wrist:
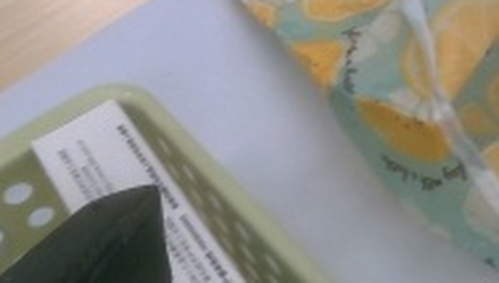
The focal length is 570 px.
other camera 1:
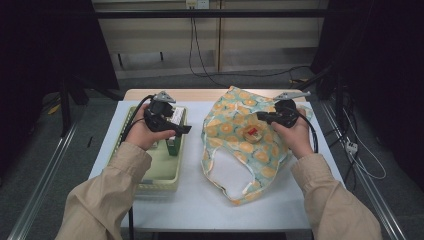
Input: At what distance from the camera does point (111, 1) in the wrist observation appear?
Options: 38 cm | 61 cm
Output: 38 cm
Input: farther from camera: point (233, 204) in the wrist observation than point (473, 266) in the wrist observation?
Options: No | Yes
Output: No
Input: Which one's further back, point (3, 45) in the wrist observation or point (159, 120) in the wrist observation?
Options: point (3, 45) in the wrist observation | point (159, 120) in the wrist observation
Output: point (3, 45) in the wrist observation
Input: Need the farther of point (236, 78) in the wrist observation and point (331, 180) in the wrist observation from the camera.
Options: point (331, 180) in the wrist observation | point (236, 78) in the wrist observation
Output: point (236, 78) in the wrist observation
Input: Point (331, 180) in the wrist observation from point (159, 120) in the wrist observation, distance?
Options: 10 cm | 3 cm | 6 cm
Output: 10 cm
